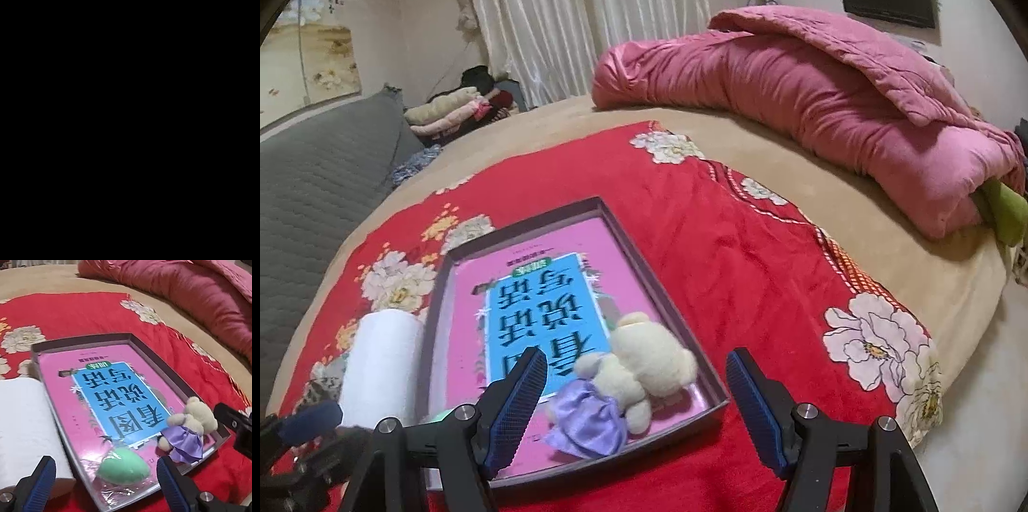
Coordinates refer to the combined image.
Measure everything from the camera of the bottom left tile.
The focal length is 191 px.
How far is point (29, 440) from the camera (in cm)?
16.0
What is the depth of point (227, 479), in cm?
22.3
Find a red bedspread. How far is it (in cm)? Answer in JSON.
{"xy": [78, 317], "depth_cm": 50.3}
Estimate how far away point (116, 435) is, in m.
0.258
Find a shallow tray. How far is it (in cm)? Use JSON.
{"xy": [171, 374], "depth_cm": 34.2}
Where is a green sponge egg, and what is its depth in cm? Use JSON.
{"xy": [123, 469], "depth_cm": 18.6}
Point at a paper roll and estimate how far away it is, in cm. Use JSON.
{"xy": [18, 428], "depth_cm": 16.3}
